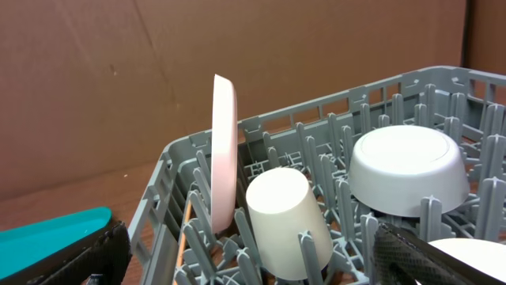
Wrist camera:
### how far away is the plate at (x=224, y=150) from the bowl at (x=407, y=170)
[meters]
0.170 m.

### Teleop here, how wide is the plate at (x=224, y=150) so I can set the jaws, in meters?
0.022 m.

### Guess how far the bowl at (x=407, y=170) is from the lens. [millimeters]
236 mm.

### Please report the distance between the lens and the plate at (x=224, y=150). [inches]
8.9 in.

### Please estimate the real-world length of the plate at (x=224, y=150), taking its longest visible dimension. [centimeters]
14.9 cm.

